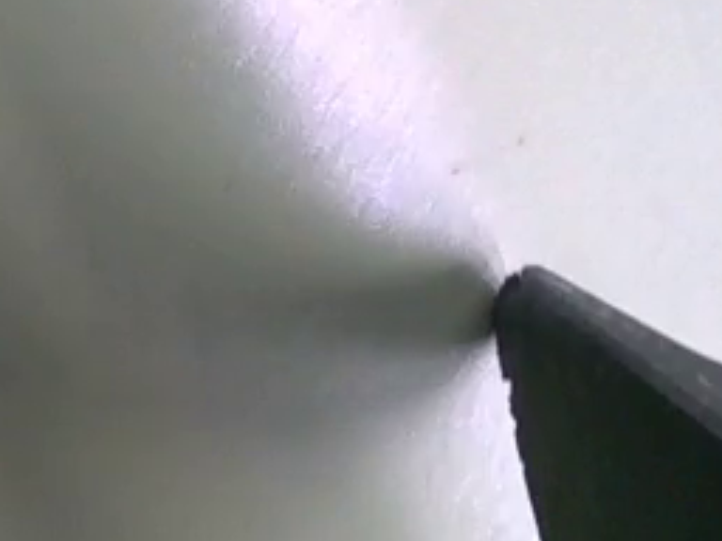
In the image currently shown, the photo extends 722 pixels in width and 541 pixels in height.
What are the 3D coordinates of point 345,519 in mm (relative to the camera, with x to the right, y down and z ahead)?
(-3, 35, 160)

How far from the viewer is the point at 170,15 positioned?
12.4 centimetres

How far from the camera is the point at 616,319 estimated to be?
0.413 ft

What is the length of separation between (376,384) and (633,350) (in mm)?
48

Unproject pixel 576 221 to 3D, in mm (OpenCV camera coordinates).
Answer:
(33, -8, 181)

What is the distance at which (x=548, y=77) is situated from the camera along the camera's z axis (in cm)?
17.3

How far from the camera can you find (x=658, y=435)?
105mm

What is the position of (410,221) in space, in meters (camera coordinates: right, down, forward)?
(0.006, -0.007, 0.150)

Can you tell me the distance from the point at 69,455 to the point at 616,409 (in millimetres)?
74

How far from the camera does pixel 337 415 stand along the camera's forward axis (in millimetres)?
154

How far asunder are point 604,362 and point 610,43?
0.086 m

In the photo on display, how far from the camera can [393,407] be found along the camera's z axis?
157mm

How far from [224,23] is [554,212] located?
2.71 inches

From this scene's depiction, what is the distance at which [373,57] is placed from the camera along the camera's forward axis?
0.468 ft

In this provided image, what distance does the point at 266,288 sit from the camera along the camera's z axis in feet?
0.467

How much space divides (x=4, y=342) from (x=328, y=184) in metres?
0.047

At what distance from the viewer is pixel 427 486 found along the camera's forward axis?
0.164 meters
